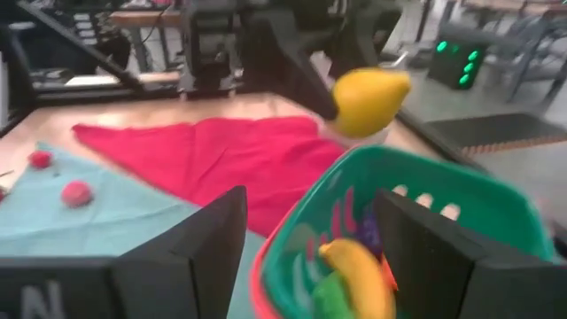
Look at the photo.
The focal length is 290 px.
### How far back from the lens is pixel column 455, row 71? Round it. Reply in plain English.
Looking through the camera, pixel column 455, row 71 is about 119 inches away.

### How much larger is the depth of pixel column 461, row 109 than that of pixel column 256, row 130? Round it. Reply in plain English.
In this image, pixel column 461, row 109 is behind pixel column 256, row 130 by roughly 88 inches.

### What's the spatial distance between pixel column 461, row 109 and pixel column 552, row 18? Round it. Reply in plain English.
As the crow flies, pixel column 461, row 109 to pixel column 552, row 18 is 43 inches.

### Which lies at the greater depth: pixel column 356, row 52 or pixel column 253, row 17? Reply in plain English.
Between pixel column 356, row 52 and pixel column 253, row 17, the object deeper in the scene is pixel column 356, row 52.

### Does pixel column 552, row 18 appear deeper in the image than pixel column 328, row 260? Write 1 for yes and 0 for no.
1

